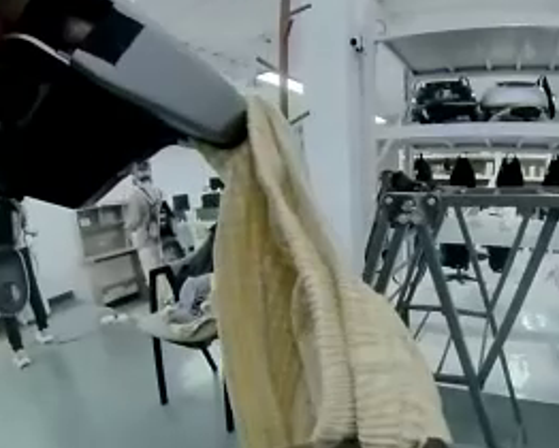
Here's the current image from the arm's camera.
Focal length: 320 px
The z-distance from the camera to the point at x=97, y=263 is 4.09m.
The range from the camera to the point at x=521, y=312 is 1.15m.
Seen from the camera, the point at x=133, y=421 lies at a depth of 1.40m.
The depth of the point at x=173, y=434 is 1.27m.
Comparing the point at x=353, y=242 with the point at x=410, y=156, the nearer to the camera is the point at x=353, y=242.
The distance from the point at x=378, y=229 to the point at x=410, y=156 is 1.44m.
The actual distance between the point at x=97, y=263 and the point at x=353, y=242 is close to 3.78m.
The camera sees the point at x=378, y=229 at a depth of 0.56m.
